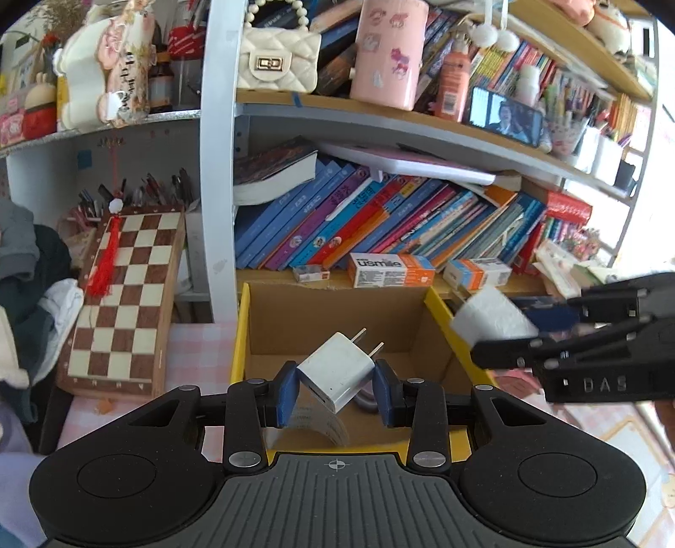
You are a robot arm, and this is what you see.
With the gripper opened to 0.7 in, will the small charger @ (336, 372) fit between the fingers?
No
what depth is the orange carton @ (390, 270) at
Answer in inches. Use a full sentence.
From the lens, the orange carton @ (390, 270) is about 20.5 in away.
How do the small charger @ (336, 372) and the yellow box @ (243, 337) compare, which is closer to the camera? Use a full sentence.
Looking at the small charger @ (336, 372) and the yellow box @ (243, 337), the camera sits closer to the small charger.
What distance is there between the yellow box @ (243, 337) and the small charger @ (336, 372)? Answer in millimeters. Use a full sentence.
The small charger @ (336, 372) lies at a distance from the yellow box @ (243, 337) of about 185 mm.
